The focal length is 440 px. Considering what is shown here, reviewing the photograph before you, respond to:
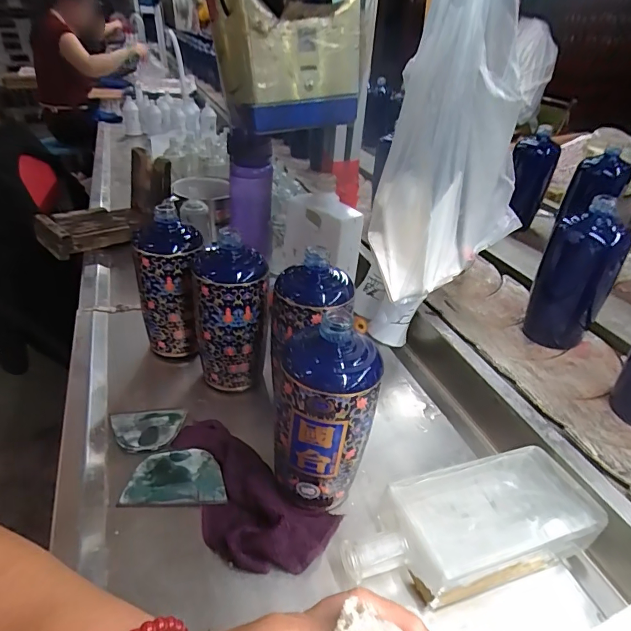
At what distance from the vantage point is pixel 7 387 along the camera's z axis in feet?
4.604

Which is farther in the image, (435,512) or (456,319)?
(456,319)

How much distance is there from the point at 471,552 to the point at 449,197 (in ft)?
1.025

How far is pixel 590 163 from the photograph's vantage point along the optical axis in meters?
0.806

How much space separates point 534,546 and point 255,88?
52.6 centimetres

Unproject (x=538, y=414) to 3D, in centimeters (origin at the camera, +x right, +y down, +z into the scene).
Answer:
(23.9, 10.7, 48.1)

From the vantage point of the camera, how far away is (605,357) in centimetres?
60.5

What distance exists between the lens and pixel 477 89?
40.0cm

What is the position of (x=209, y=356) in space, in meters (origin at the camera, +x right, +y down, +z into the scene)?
(-0.123, 0.048, 0.498)

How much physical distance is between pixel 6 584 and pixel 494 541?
13.41 inches

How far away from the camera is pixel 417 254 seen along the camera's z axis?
426 millimetres

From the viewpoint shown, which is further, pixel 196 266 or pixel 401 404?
pixel 401 404

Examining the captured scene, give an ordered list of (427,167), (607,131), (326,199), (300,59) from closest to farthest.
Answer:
(427,167), (300,59), (326,199), (607,131)

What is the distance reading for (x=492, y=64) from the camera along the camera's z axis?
395 mm

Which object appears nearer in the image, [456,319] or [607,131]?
[456,319]

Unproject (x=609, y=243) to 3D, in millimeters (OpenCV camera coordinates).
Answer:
(340, -82, 535)

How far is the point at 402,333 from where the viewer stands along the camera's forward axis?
25.00 inches

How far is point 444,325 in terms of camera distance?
61.5 centimetres

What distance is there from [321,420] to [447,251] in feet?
0.818

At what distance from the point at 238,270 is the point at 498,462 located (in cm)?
31.6

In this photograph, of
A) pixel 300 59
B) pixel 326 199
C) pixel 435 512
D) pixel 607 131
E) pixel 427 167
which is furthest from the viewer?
pixel 607 131

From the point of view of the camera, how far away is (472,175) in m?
0.451

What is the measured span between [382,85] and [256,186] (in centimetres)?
27.4
